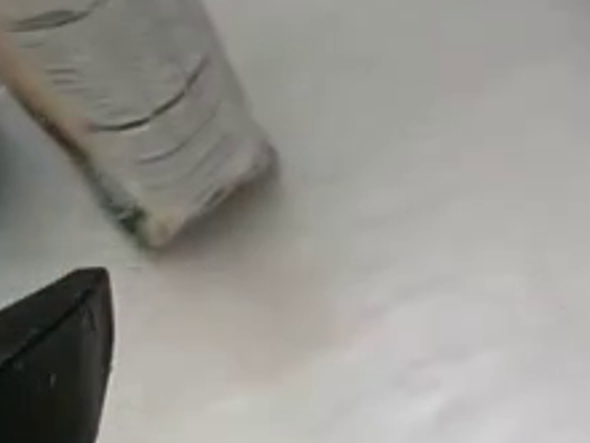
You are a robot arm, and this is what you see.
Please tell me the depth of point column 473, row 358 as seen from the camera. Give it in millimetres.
271 millimetres
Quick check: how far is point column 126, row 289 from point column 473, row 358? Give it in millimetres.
124 millimetres
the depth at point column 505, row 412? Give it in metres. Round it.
0.26 metres
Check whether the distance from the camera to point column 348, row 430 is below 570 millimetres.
yep
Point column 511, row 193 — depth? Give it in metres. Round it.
0.30 metres
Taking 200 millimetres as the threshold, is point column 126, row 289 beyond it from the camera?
yep
